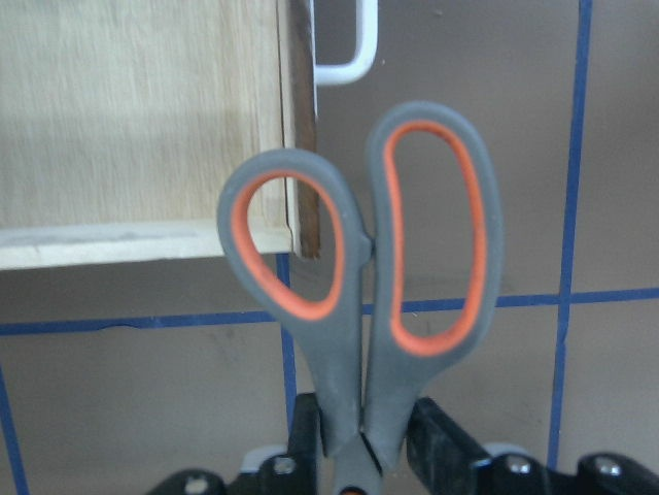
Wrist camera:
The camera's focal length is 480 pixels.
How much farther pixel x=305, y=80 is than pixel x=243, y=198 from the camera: 5.2 cm.
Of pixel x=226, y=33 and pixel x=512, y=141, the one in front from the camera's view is pixel x=226, y=33.
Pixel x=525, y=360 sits 42.0 cm from the camera.
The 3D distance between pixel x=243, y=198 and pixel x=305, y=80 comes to 7.6 cm.
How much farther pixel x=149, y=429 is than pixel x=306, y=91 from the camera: 21.7 cm.
